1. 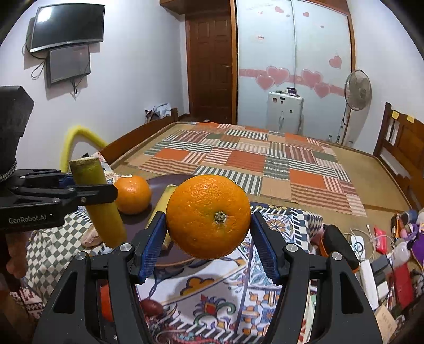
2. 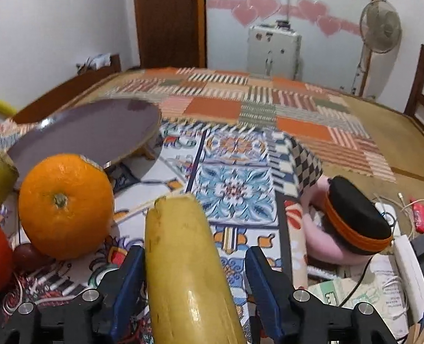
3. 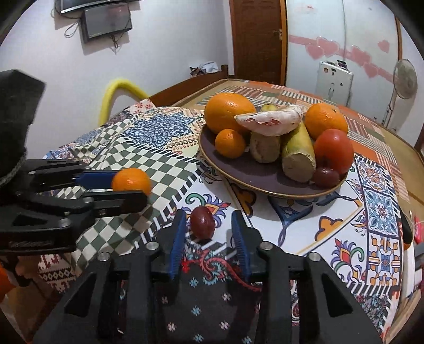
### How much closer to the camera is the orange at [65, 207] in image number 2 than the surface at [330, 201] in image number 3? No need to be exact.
38 mm.

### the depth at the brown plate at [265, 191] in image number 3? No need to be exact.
125 mm.

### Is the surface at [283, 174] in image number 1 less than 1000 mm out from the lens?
Yes.

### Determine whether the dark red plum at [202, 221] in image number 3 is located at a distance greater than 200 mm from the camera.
No.

